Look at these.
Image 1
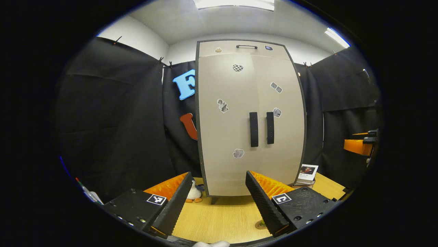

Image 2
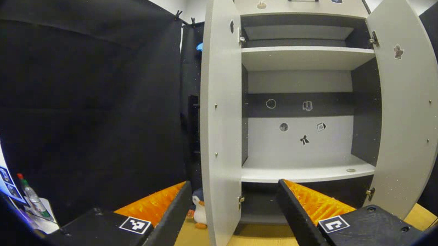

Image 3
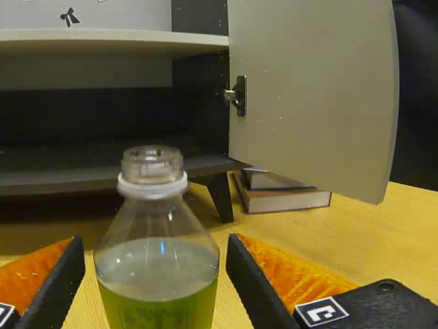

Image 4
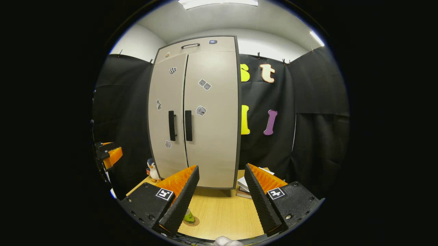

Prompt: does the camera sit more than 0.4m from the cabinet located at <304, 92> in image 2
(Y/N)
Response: Y

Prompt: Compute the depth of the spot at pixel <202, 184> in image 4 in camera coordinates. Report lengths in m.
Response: 0.500m

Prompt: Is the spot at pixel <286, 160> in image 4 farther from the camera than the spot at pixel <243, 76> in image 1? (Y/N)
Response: Y

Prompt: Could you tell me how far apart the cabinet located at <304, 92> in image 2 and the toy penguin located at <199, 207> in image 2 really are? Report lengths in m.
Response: 0.738m

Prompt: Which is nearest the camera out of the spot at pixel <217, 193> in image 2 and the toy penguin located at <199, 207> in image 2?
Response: the spot at pixel <217, 193> in image 2

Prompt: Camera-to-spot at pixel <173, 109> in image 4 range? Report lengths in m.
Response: 0.434m

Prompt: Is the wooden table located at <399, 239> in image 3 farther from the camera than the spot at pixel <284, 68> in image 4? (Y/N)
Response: N

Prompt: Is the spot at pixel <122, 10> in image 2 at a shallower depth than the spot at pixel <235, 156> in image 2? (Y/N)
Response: N

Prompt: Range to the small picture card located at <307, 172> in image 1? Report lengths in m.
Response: 0.536m

